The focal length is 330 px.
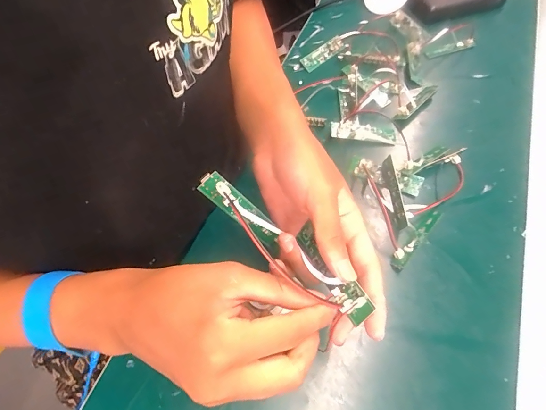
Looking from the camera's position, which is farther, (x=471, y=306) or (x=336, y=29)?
(x=336, y=29)

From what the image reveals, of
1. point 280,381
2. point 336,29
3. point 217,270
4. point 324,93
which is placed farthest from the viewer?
point 336,29

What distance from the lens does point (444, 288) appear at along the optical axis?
0.321 meters

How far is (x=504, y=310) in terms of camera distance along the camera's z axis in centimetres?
30.9

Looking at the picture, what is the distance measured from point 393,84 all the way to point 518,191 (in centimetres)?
19.7

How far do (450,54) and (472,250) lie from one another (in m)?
0.315

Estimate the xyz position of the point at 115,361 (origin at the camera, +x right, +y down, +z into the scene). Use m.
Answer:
(-0.142, 0.141, 0.297)

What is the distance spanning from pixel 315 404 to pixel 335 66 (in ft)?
1.385

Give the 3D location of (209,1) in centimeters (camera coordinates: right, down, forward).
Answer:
(-3.7, -11.9, 20.0)

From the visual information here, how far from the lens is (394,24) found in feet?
1.682

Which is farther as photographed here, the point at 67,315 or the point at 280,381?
the point at 67,315

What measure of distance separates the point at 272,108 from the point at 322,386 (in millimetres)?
241

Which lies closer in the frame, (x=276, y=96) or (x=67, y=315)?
(x=67, y=315)

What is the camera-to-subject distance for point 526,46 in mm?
474

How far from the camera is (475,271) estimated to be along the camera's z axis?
1.077 feet

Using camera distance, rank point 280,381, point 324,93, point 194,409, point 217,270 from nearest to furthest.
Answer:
point 280,381
point 217,270
point 194,409
point 324,93

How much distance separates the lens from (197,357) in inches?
6.46

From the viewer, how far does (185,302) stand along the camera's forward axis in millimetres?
183

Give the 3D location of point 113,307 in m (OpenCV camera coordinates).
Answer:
(-0.096, 0.062, 0.199)

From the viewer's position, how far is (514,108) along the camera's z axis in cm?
41.9

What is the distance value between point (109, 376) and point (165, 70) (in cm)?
26.0

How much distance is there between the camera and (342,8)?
21.25 inches

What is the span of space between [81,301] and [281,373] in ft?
0.434
